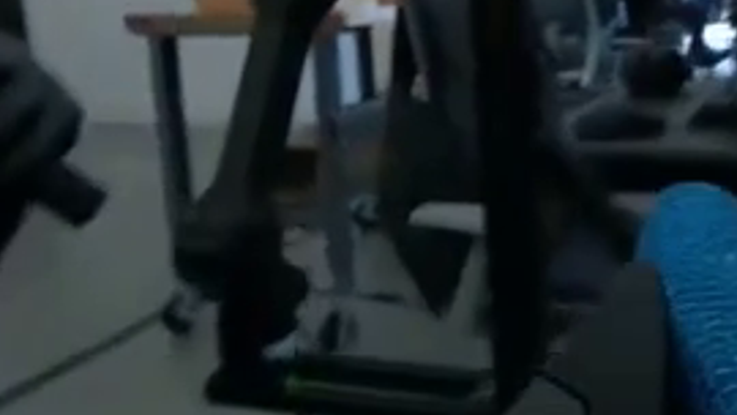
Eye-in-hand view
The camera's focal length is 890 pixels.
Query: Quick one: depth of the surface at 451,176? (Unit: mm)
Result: 1774 mm.
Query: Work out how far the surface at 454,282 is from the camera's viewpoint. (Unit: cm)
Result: 180.4 cm.
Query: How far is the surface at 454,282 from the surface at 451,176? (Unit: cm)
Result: 21.6 cm.
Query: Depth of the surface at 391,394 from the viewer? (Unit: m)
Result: 0.732 m.
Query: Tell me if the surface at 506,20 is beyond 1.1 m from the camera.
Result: No.
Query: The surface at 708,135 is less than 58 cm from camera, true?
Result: No.
